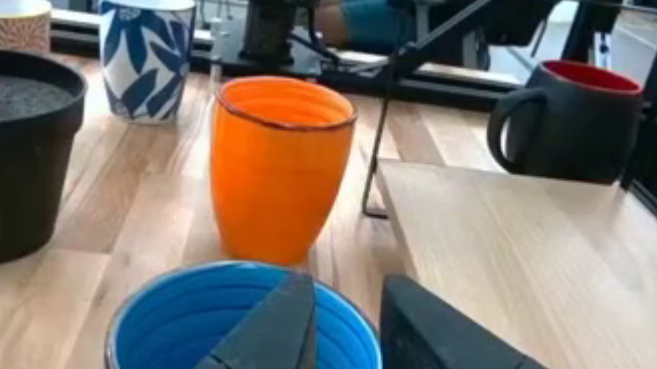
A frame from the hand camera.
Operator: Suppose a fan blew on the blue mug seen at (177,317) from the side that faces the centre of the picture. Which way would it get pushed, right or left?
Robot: Left
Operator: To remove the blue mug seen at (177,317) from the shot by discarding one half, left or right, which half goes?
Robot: Left
